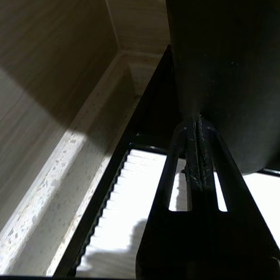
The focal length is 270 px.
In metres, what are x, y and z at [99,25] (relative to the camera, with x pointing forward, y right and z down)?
(0.235, -0.033, -0.097)

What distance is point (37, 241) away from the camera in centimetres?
18.8

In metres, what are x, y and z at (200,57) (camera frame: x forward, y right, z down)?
(0.090, 0.020, -0.028)

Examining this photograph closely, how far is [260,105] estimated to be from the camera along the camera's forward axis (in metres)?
0.095

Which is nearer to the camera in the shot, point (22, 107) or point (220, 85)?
point (220, 85)

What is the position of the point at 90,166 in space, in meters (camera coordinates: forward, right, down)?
(0.237, -0.041, 0.022)

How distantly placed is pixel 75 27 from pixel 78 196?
12.9 centimetres

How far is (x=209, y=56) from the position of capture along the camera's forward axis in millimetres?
87

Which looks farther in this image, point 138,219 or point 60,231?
point 60,231

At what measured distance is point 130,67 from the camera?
0.278 metres

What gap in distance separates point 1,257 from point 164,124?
0.413 ft

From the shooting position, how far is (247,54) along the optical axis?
0.259 ft

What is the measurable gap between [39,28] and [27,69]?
0.026 meters

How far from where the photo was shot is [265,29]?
2.82 inches

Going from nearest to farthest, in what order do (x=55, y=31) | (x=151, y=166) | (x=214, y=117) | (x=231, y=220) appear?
(x=231, y=220)
(x=214, y=117)
(x=151, y=166)
(x=55, y=31)

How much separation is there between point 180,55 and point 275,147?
0.067 meters

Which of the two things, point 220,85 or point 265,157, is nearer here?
point 220,85

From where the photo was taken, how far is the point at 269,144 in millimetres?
119

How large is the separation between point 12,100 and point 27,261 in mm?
102

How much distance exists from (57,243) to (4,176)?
0.067 metres

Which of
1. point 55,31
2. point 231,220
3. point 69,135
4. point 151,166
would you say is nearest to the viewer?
point 231,220

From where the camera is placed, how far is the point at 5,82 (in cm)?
16.2

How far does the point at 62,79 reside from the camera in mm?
208
